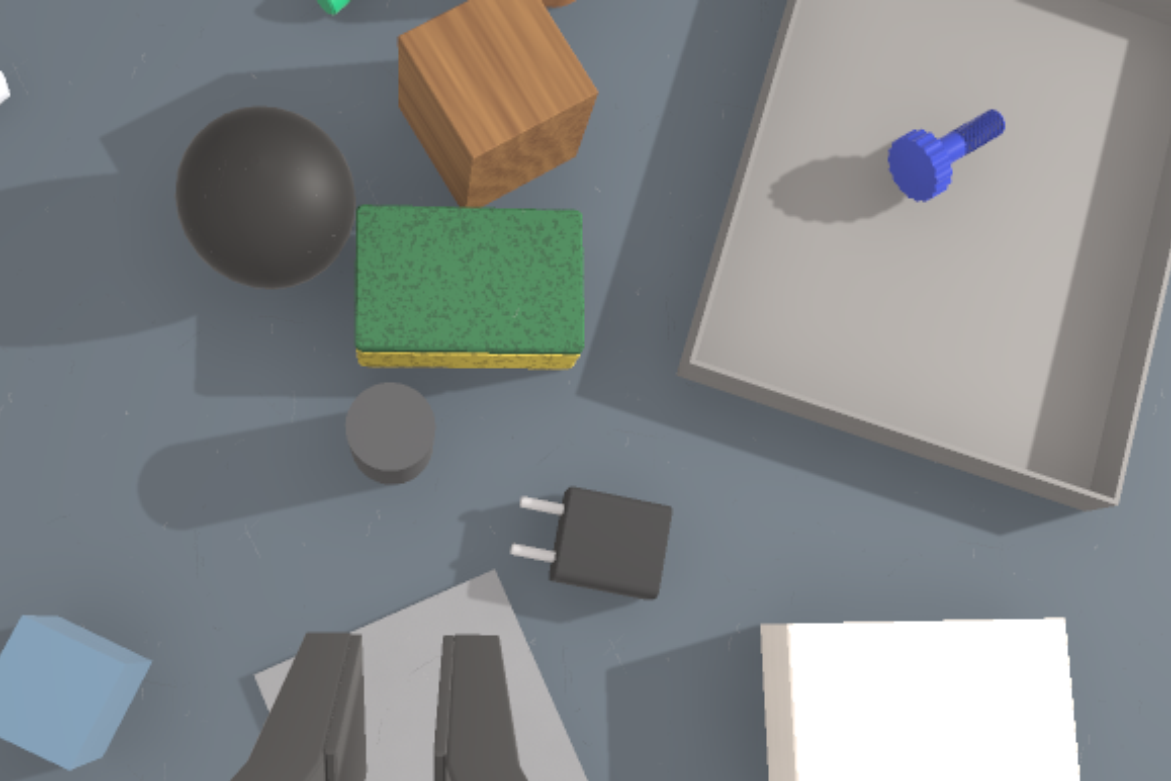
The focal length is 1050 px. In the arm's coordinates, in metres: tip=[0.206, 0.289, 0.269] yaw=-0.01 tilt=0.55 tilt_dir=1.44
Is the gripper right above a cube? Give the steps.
Cube: at (492, 96)
Where the gripper would land: (406, 656)
Gap right in the picture: about 0.027 m
Gap up in the picture: about 0.206 m
Picture right, in the arm's axes = (cos(yaw), sin(yaw)) = (cos(-0.01), sin(-0.01)) = (1.000, -0.010)
Picture up, in the arm's axes = (-sin(yaw), cos(yaw)) = (0.010, 1.000)
Move = gap right * picture right + gap up * picture up = 0.027 * (1.000, -0.010) + 0.206 * (0.010, 1.000) = (0.029, 0.206) m
Goal = tip + move = (0.206, 0.289) + (0.029, 0.206) = (0.235, 0.495) m
Length of the move = sqrt(0.029^2 + 0.206^2) = 0.208 m
Lined up (within 0.02 m)? 0.208 >= 0.02, so no
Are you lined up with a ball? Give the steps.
Ball: at (265, 197)
Where the gripper would land: (406, 656)
Gap right in the picture: about -0.053 m
Gap up in the picture: about 0.159 m
Picture right, in the arm's axes = (cos(yaw), sin(yaw)) = (cos(-0.01), sin(-0.01)) = (1.000, -0.010)
Picture up, in the arm's axes = (-sin(yaw), cos(yaw)) = (0.010, 1.000)
Move = gap right * picture right + gap up * picture up = -0.053 * (1.000, -0.010) + 0.159 * (0.010, 1.000) = (-0.051, 0.160) m
Goal = tip + move = (0.206, 0.289) + (-0.051, 0.160) = (0.155, 0.449) m
Length of the move = sqrt((-0.051)^2 + 0.160^2) = 0.168 m
Lined up (within 0.02 m)? 0.168 >= 0.02, so no
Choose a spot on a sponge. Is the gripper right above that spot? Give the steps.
Sponge: at (468, 288)
Where the gripper would land: (406, 656)
Gap right in the picture: about 0.021 m
Gap up in the picture: about 0.140 m
Picture right, in the arm's axes = (cos(yaw), sin(yaw)) = (cos(-0.01), sin(-0.01)) = (1.000, -0.010)
Picture up, in the arm's axes = (-sin(yaw), cos(yaw)) = (0.010, 1.000)
Move = gap right * picture right + gap up * picture up = 0.021 * (1.000, -0.010) + 0.140 * (0.010, 1.000) = (0.022, 0.140) m
Goal = tip + move = (0.206, 0.289) + (0.022, 0.140) = (0.228, 0.429) m
Length of the move = sqrt(0.022^2 + 0.140^2) = 0.142 m
Lined up (within 0.02 m)? 0.142 >= 0.02, so no
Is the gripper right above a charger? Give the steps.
Charger: at (605, 543)
Where the gripper would land: (406, 656)
Gap right in the picture: about 0.076 m
Gap up in the picture: about 0.045 m
Picture right, in the arm's axes = (cos(yaw), sin(yaw)) = (cos(-0.01), sin(-0.01)) = (1.000, -0.010)
Picture up, in the arm's axes = (-sin(yaw), cos(yaw)) = (0.010, 1.000)
Move = gap right * picture right + gap up * picture up = 0.076 * (1.000, -0.010) + 0.045 * (0.010, 1.000) = (0.076, 0.044) m
Goal = tip + move = (0.206, 0.289) + (0.076, 0.044) = (0.282, 0.333) m
Length of the move = sqrt(0.076^2 + 0.044^2) = 0.088 m
Lined up (within 0.02 m)? 0.088 >= 0.02, so no
